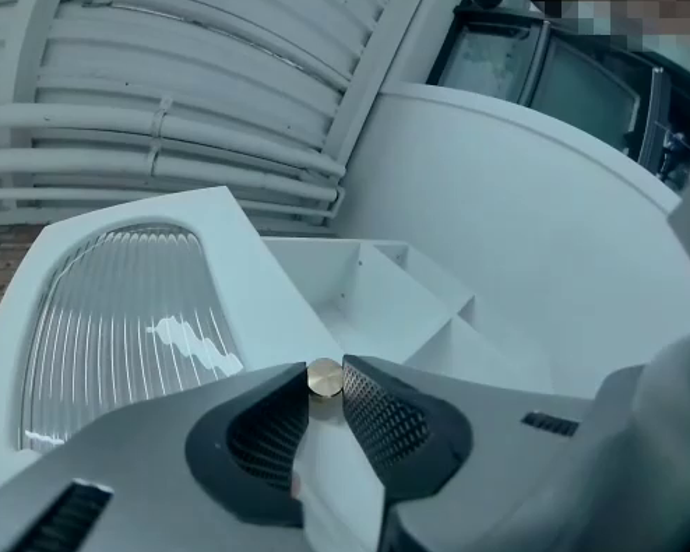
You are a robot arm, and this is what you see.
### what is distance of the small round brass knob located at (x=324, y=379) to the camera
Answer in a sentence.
The small round brass knob located at (x=324, y=379) appears at a camera distance of 0.110 meters.

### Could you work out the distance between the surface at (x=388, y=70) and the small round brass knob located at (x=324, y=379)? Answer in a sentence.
The small round brass knob located at (x=324, y=379) lies at a distance from the surface at (x=388, y=70) of about 1.734 meters.

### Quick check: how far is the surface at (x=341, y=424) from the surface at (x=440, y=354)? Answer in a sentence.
The surface at (x=440, y=354) lies at a distance from the surface at (x=341, y=424) of about 0.454 meters.

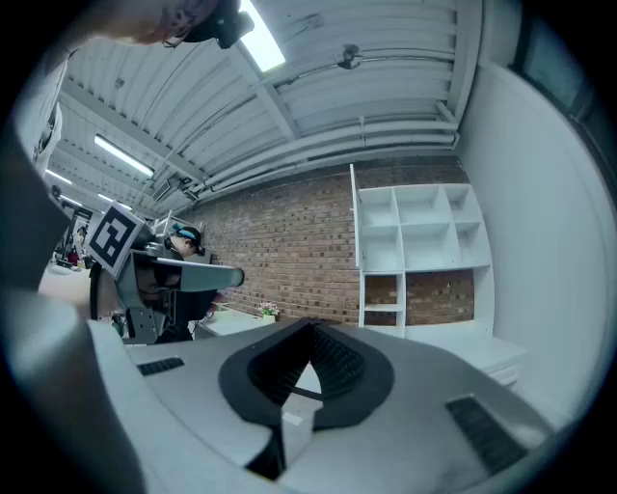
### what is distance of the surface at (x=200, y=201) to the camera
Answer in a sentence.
The surface at (x=200, y=201) appears at a camera distance of 2.681 meters.

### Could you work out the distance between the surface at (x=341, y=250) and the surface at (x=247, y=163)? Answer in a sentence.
The surface at (x=247, y=163) lies at a distance from the surface at (x=341, y=250) of about 1.528 meters.

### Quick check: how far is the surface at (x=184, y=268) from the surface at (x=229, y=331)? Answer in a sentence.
The surface at (x=229, y=331) lies at a distance from the surface at (x=184, y=268) of about 1.170 meters.

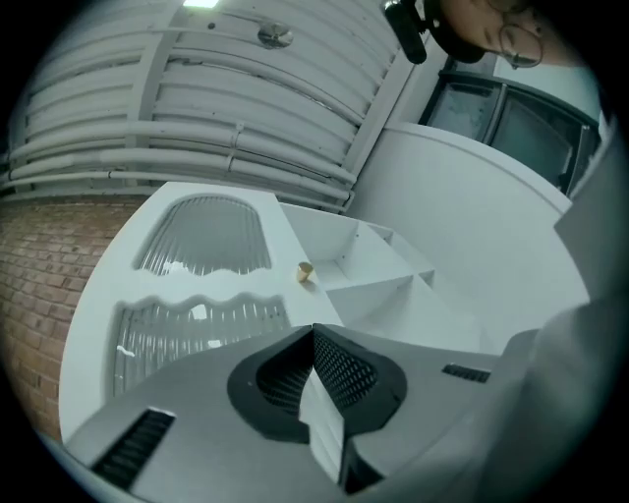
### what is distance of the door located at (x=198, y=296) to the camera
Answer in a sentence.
The door located at (x=198, y=296) appears at a camera distance of 0.128 meters.

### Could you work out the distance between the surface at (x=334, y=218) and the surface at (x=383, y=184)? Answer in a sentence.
The surface at (x=383, y=184) lies at a distance from the surface at (x=334, y=218) of about 0.896 meters.

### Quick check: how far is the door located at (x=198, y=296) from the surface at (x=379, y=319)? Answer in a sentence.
The surface at (x=379, y=319) lies at a distance from the door located at (x=198, y=296) of about 0.585 meters.

